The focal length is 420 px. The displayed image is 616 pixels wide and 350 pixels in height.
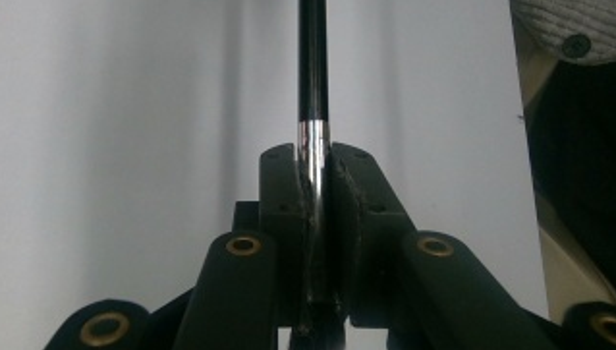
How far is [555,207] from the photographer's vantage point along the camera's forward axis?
0.302 meters

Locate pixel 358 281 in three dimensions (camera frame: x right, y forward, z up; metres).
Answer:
(0.009, 0.082, -0.020)

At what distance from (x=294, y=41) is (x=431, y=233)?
0.482 feet

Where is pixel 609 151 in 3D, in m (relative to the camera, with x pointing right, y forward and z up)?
(0.196, 0.287, 0.016)

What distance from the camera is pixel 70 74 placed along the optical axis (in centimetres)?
19.9

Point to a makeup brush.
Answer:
(311, 211)

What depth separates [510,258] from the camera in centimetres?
19.3

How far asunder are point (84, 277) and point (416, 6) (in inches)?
8.06

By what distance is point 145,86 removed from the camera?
0.199 meters

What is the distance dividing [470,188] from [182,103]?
0.140m

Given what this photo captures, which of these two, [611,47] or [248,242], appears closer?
[248,242]

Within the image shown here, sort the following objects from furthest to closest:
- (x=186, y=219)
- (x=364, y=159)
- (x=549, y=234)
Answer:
1. (x=549, y=234)
2. (x=186, y=219)
3. (x=364, y=159)

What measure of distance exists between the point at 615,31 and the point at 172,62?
0.853 feet

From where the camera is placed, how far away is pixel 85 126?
197 mm

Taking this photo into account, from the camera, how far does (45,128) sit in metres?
0.196

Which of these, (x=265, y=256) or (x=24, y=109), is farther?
(x=24, y=109)

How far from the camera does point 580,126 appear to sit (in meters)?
0.296

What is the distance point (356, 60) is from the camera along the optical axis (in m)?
0.202
